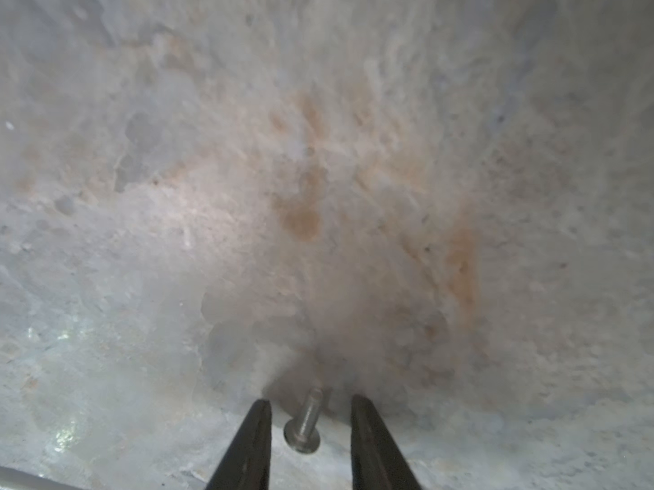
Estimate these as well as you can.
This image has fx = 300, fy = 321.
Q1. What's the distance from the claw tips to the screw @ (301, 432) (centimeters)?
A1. 0.7 cm.

